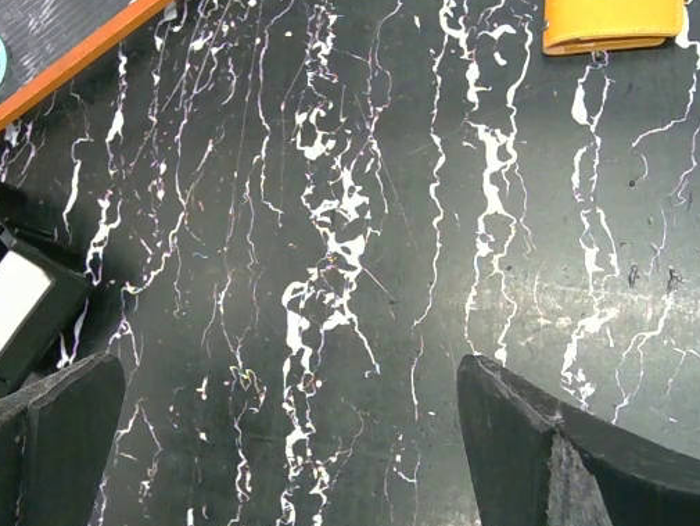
the depth at the shut orange leather wallet near (616, 0)?
Answer: approx. 38.7 centimetres
What's the depth to the spot at (173, 46)?
Answer: approx. 51.5 centimetres
What's the distance from my viewpoint to the spot at (356, 18)?
Answer: approx. 46.5 centimetres
distance camera the spot at (616, 460)
Answer: approx. 8.0 centimetres
